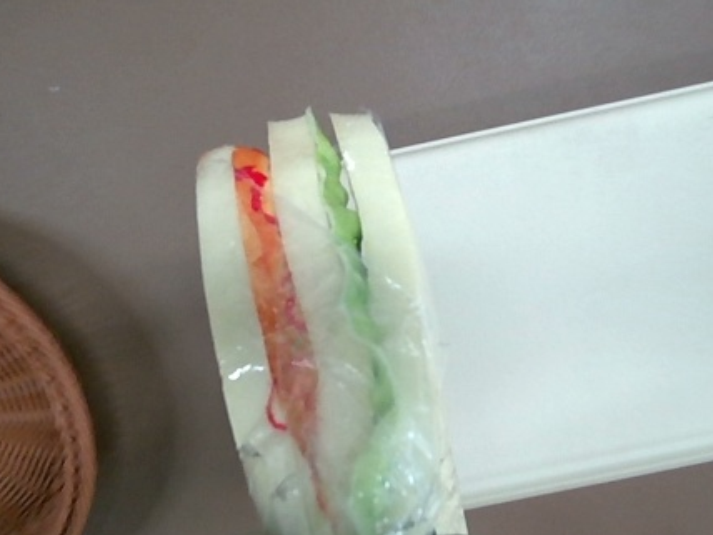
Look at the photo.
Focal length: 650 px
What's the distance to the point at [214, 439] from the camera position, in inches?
19.2 in

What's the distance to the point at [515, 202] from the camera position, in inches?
17.2 in

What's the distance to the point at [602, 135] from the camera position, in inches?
16.7 in

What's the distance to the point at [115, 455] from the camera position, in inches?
19.5 in

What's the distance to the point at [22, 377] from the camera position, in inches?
18.5 in

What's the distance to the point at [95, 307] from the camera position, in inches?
18.7 in

